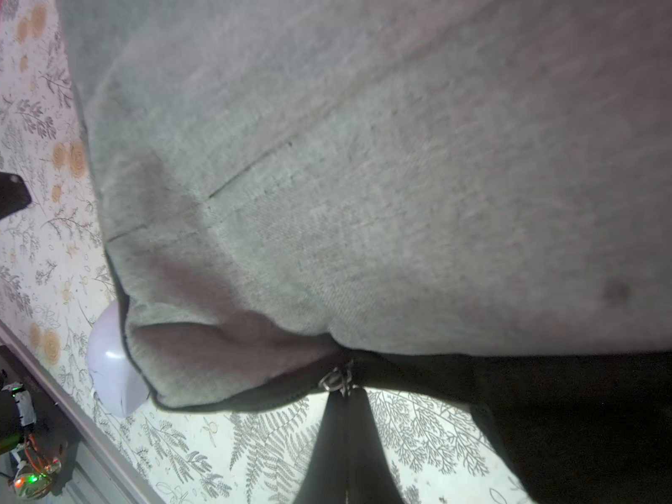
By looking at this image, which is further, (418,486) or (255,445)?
(255,445)

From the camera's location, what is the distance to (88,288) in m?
0.291

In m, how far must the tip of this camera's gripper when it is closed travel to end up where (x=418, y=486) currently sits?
0.100

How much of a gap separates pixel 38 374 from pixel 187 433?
245 mm

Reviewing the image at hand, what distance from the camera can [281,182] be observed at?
0.075 metres

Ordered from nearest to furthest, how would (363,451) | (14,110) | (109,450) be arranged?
(363,451), (109,450), (14,110)

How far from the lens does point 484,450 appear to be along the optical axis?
140mm

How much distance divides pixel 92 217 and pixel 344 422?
0.330 meters

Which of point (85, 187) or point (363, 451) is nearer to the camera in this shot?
point (363, 451)

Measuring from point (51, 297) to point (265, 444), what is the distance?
30.4 centimetres

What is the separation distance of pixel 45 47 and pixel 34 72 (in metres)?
0.033

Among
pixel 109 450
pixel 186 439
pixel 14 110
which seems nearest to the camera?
pixel 186 439

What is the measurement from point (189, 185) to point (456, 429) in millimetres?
161

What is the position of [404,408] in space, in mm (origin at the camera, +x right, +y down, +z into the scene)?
(39, 82, 157)

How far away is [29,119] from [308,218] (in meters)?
0.464

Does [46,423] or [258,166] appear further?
[46,423]

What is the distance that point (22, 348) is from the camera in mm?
355

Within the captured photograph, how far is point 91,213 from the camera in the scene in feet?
0.947

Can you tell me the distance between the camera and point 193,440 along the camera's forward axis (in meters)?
0.231

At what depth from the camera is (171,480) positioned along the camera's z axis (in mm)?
242

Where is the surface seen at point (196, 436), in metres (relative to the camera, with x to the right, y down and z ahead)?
(-0.110, 0.137, 0.229)

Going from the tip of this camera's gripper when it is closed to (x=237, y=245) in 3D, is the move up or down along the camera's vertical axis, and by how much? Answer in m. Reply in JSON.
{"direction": "up", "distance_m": 0.052}

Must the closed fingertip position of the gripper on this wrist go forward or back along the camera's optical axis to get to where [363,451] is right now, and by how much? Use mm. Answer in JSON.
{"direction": "back", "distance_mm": 28}

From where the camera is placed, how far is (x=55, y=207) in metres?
0.318

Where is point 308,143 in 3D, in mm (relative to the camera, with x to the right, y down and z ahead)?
(-7, -25, 71)

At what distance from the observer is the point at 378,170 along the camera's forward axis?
0.222 ft

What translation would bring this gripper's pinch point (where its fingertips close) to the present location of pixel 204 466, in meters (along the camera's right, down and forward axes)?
(-0.107, 0.107, 0.131)
